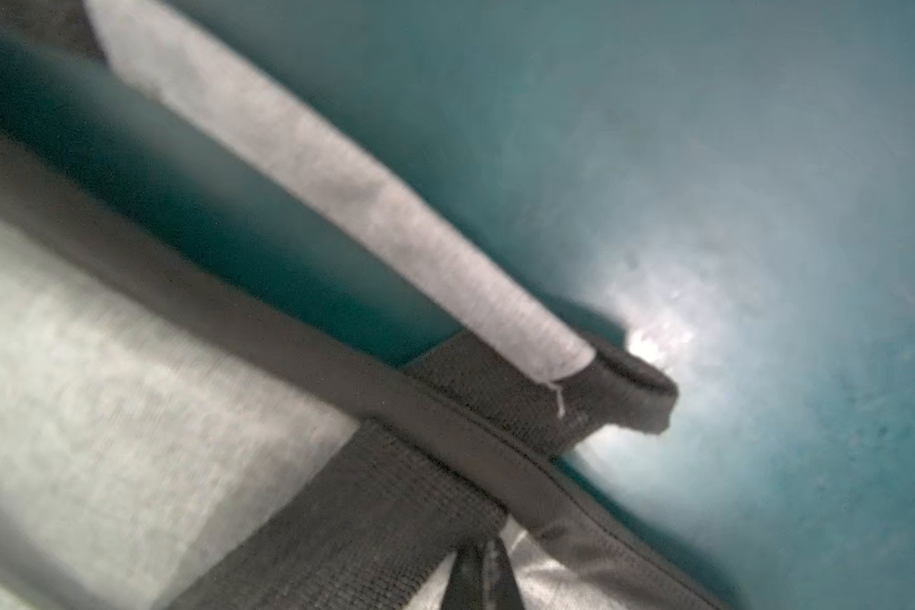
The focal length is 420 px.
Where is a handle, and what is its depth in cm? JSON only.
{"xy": [381, 222], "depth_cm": 9.0}
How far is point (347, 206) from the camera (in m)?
0.09
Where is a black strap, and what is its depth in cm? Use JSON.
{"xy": [348, 545], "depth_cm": 9.0}
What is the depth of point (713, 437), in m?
0.10
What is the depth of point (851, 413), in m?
0.10
